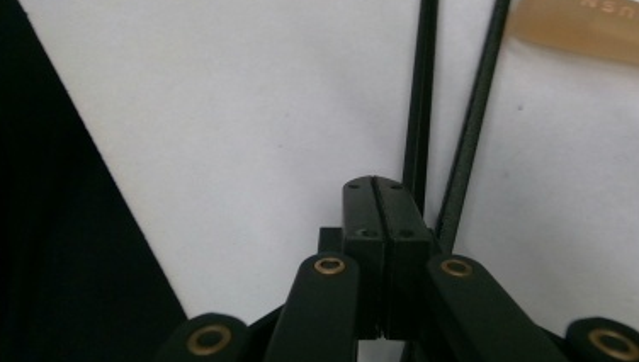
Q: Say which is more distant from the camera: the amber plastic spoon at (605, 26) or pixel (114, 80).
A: pixel (114, 80)
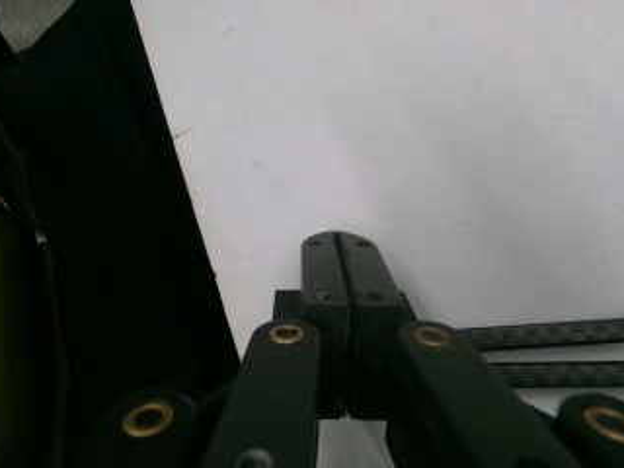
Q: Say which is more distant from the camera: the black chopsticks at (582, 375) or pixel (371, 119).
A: pixel (371, 119)
